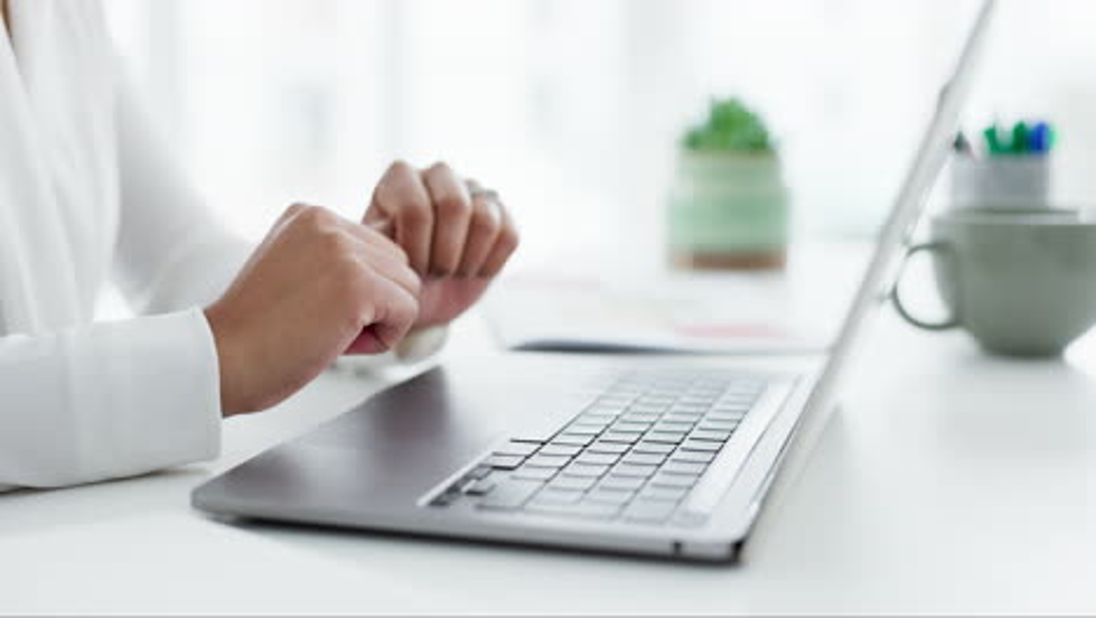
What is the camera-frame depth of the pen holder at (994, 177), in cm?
114.6
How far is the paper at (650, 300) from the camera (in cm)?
110.9
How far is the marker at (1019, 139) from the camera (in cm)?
116.0
